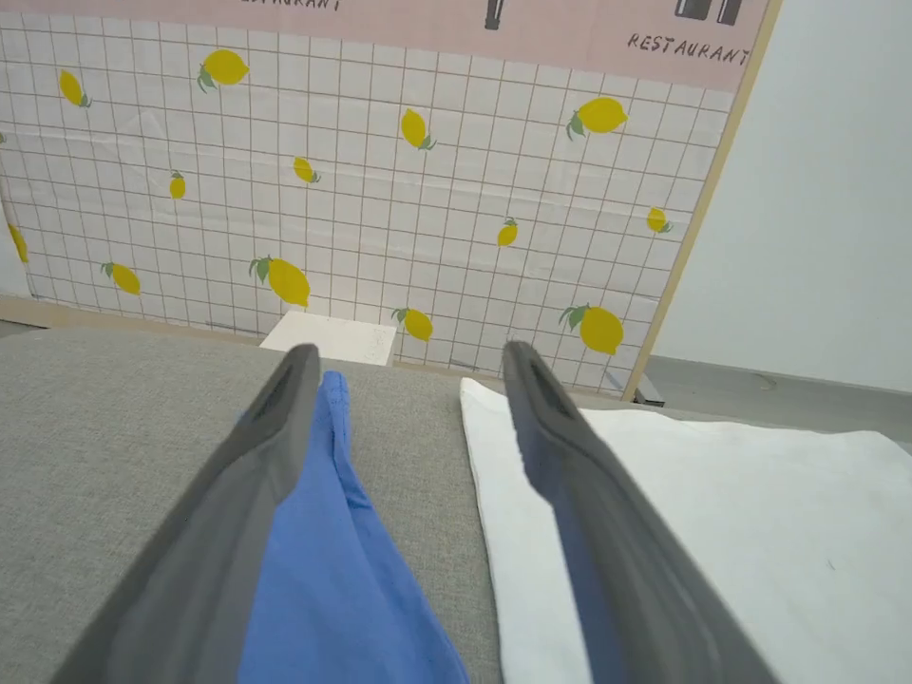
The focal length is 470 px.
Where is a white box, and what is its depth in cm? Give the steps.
Position in the image: (332, 337)
Edge pixels: (274, 327), (391, 346)
Size in pixels = √((391 − 274)² + (346 − 327)²) = 119 px
Actual size ≈ 22.4 cm
Distance = focal length × actual size / size in pixels = 470 × 22.4 / 119 = 88.5 cm
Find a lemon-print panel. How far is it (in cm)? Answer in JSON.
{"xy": [356, 189], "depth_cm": 80.7}
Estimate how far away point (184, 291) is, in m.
0.948
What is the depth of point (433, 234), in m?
0.826
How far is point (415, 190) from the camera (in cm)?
79.6
